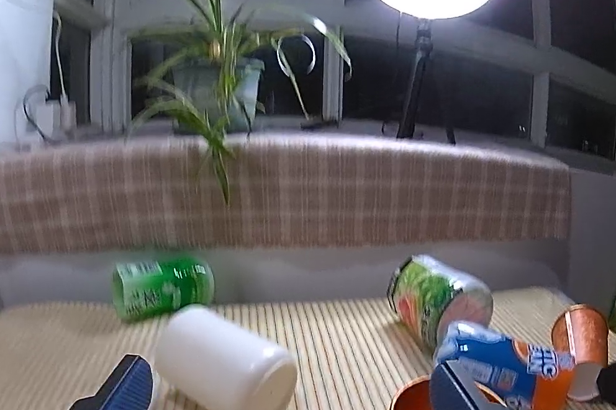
If you cut out the plant and the orange cup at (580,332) and pasted them in a row reversing their left-to-right order, which would be leftmost, the plant or the orange cup? Return JSON.
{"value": "the orange cup"}
For an observer way out past the white jar and the plant, facing the camera, which would be the background object, the white jar or the plant? Return JSON.
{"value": "the white jar"}
Does the left side of the frame lie nearer to the orange cup than the right side does? Return JSON.
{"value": "no"}
If the camera were focused on the white jar, would switching to the plant mean focusing farther away? Return JSON.
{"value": "yes"}
Would a gripper entering from the right border of the photo reach the plant sooner than one entering from the left border? Return JSON.
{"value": "no"}
